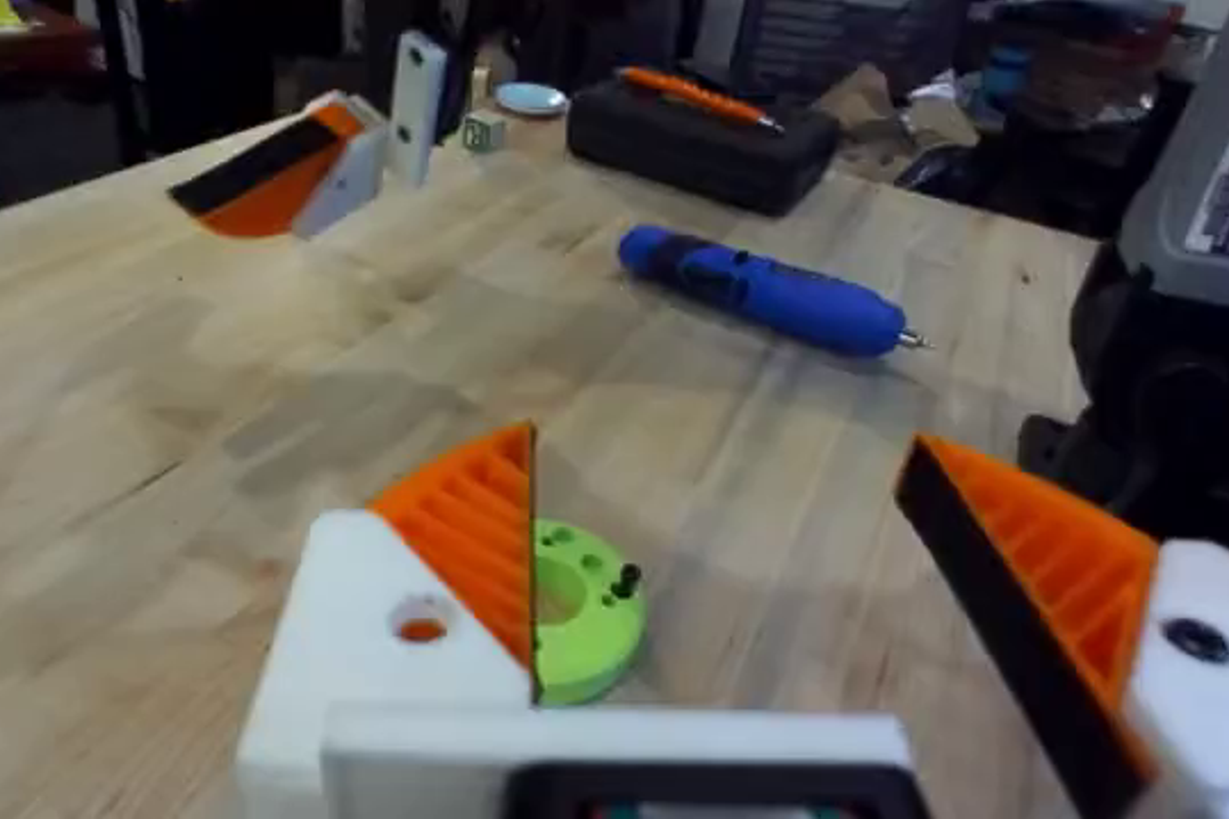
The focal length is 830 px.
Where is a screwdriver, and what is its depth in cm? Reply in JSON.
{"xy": [769, 290], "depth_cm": 57.2}
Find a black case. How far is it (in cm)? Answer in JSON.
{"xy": [701, 135], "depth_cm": 74.8}
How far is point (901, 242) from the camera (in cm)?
75.2
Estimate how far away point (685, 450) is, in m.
0.47
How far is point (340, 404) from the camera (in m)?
0.47
